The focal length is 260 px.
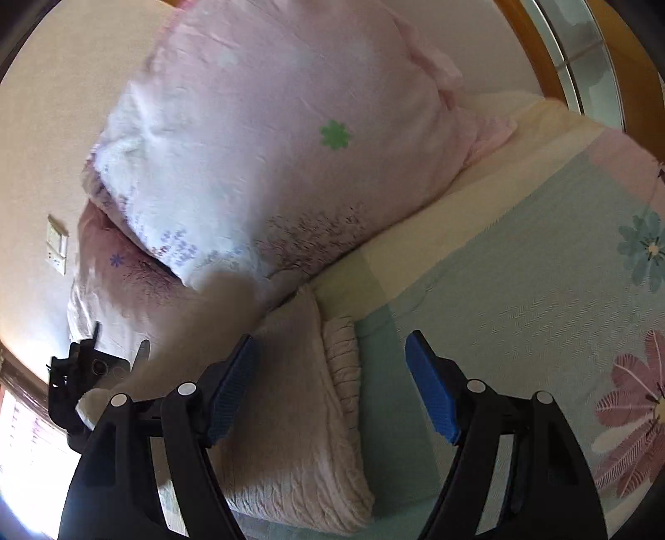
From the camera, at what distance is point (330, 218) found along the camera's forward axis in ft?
0.74

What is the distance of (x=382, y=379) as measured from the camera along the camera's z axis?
174 mm

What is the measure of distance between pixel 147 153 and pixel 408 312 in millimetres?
284

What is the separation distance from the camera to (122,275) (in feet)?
1.02

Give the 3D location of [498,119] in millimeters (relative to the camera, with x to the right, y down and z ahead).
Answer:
(174, -160, 191)

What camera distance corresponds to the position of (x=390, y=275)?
0.22 m

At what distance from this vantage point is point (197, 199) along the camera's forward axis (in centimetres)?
21.3

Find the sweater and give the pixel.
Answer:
[290, 398]

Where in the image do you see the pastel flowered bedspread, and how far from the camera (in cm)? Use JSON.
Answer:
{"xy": [519, 312], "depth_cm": 12.4}

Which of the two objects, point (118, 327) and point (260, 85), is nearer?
point (260, 85)

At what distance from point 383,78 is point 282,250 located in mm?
186

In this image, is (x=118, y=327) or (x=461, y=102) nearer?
(x=461, y=102)

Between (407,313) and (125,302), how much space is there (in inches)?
16.21

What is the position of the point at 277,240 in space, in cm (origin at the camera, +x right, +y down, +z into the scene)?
(-5.3, -3.1, 24.3)

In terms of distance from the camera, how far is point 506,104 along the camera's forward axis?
189 mm

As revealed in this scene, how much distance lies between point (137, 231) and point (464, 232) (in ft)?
1.27

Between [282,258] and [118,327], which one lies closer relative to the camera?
[282,258]

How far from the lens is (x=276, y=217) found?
223 mm

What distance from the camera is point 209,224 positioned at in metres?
0.23
